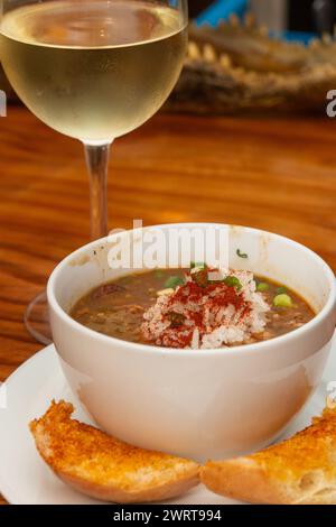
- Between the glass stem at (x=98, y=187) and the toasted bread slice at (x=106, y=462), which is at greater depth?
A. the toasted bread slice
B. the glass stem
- B
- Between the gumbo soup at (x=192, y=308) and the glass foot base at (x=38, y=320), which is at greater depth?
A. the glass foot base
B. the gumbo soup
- A
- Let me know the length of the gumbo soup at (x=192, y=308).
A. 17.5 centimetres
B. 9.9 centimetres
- B
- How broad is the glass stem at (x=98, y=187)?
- 0.9 centimetres.
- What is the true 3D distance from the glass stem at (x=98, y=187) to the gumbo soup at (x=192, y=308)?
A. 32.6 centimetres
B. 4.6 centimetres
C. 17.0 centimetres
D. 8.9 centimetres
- C
